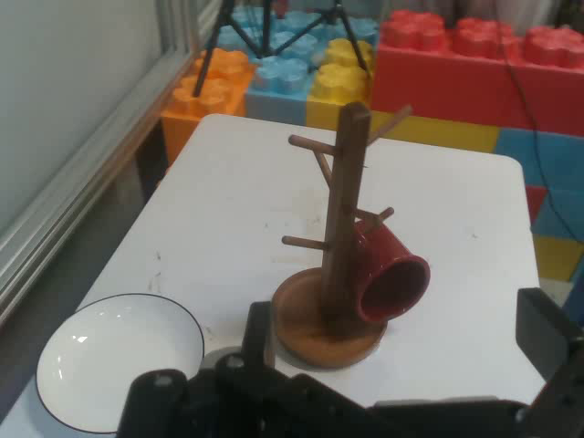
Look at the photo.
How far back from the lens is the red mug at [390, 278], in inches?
The red mug at [390, 278] sits about 27.5 inches away.
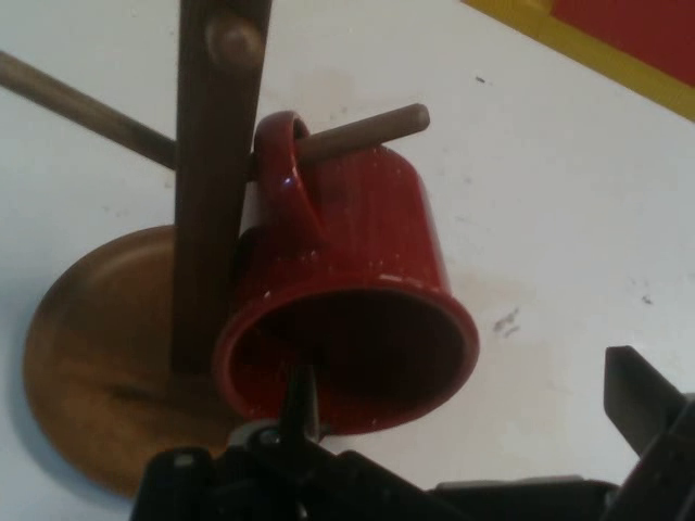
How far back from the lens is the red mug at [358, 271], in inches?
The red mug at [358, 271] sits about 8.6 inches away.
